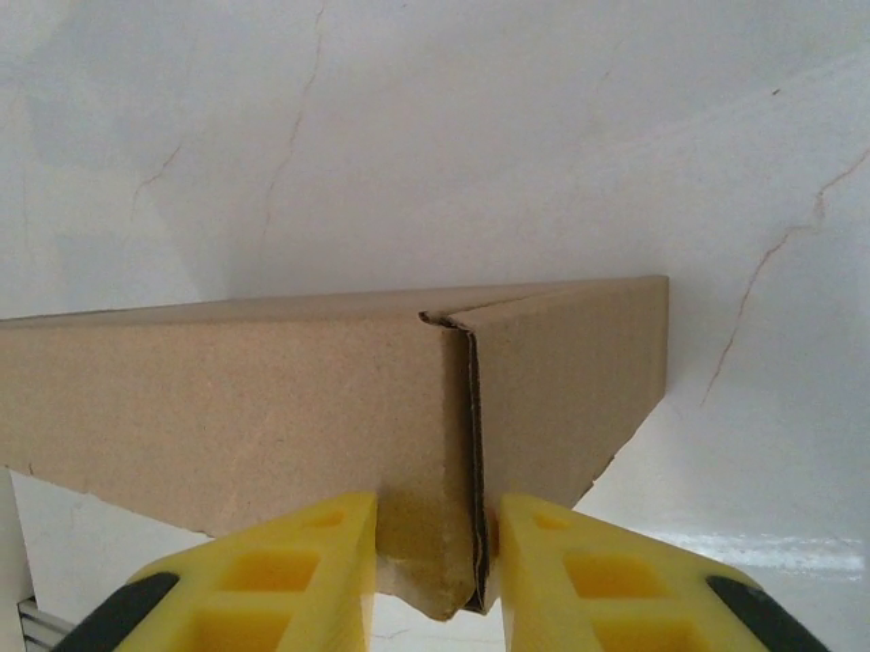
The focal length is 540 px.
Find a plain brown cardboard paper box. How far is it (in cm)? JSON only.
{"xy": [207, 417], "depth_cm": 13.0}
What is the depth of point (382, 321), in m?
0.096
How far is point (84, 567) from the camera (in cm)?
56.4
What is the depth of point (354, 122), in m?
0.292
